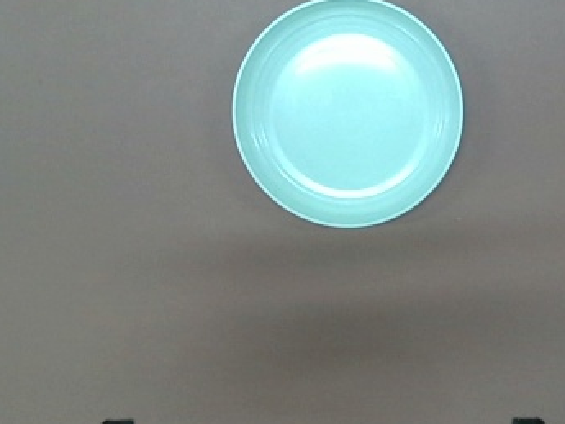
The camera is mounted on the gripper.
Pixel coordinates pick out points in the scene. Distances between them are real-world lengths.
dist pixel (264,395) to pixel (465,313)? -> Approx. 20.9 centimeters.
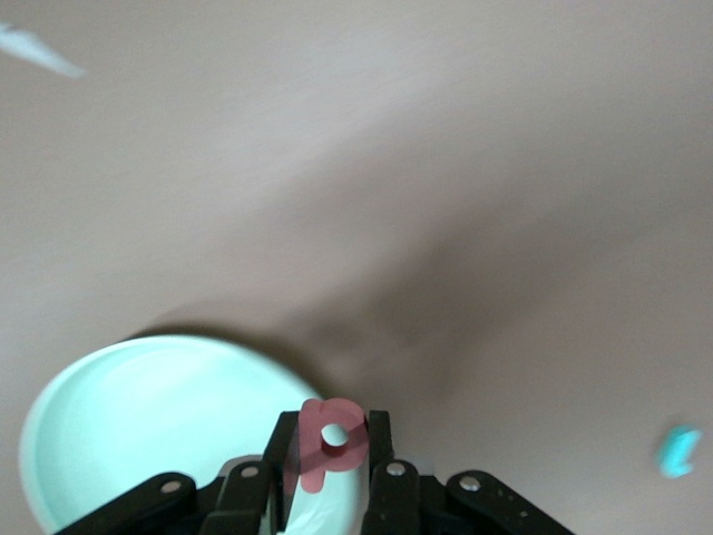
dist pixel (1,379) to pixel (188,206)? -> Approx. 17.1 centimeters.
